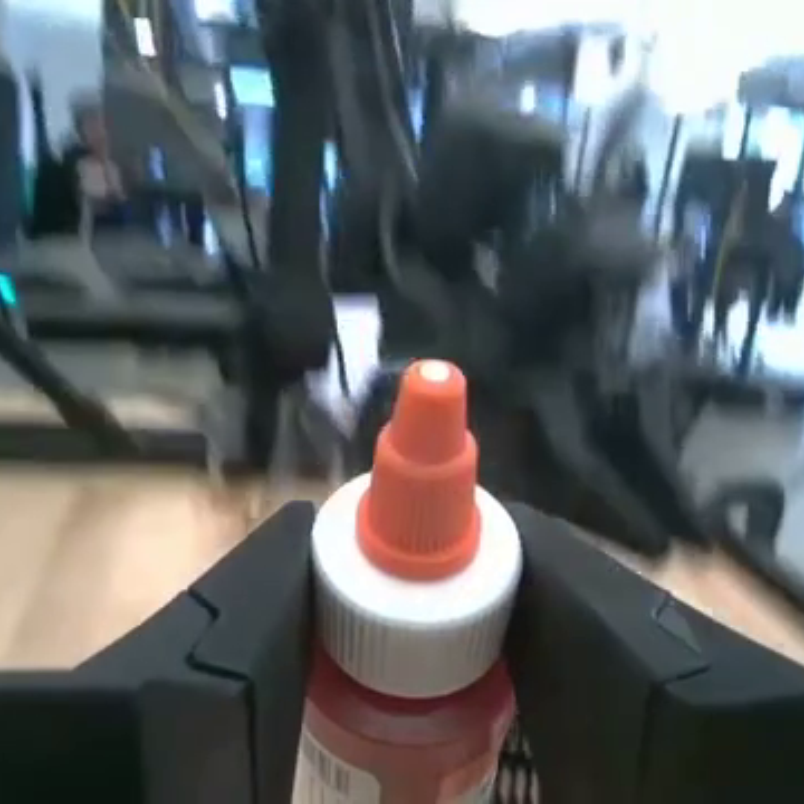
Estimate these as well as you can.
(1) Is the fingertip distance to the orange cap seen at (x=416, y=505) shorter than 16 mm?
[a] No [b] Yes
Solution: [a] No
